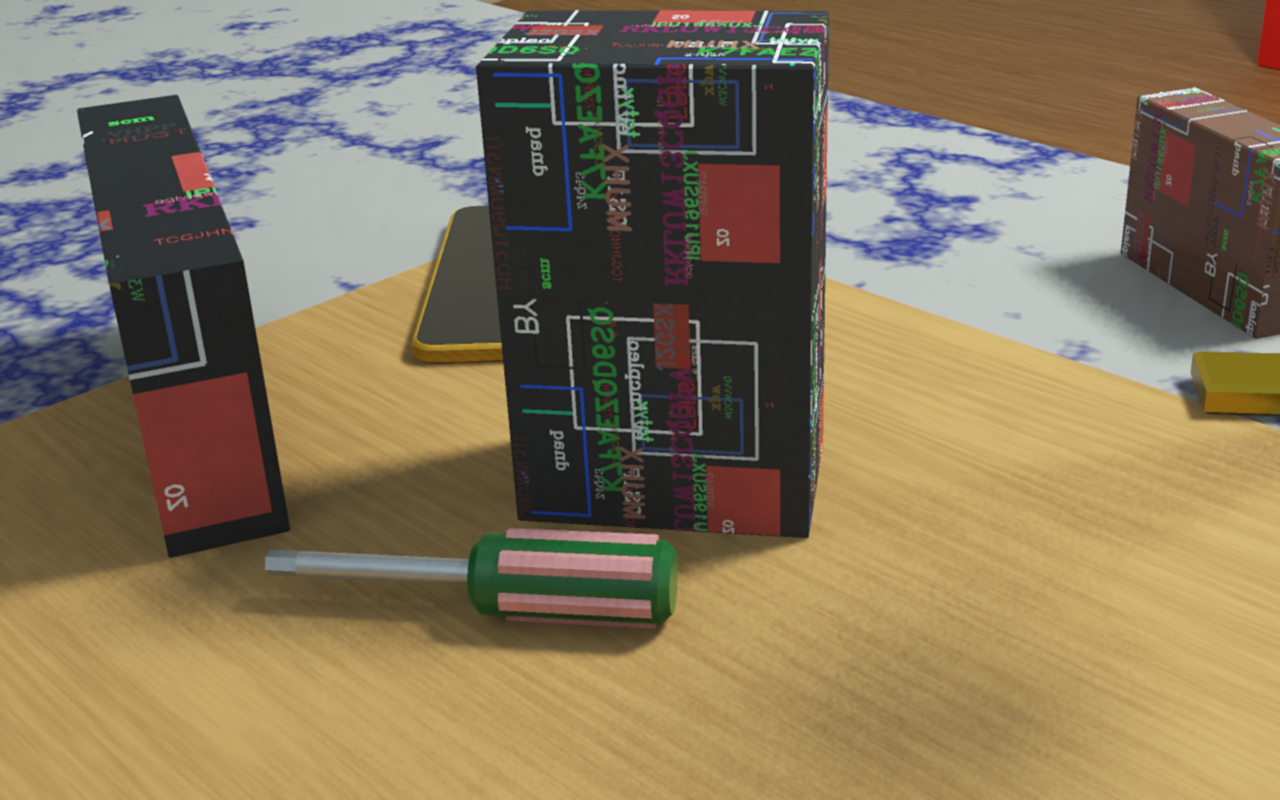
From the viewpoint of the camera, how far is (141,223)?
49.7 centimetres

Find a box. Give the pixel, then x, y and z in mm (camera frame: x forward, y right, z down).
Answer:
(184, 327), at (471, -136, -22)

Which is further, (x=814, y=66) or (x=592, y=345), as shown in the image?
(x=592, y=345)

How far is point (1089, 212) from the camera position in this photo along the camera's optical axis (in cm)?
73.1

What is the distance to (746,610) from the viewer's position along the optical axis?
0.47 meters

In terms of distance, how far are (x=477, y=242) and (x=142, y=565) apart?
25.5cm

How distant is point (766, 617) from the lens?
0.46m

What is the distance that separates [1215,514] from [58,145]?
663 millimetres

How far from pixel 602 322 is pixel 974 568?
136 mm

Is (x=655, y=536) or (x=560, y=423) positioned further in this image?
(x=560, y=423)

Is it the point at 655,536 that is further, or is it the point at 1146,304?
the point at 1146,304

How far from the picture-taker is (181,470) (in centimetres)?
49.1

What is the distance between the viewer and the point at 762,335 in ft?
1.53

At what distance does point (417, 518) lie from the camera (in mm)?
518

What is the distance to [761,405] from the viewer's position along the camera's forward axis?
47.7 cm

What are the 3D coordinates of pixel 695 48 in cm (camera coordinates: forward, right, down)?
(44.6, 1.6, -10.0)

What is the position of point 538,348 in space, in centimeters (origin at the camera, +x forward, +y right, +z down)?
(48.2, -3.1, -1.6)

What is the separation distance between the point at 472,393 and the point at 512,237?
0.14 m
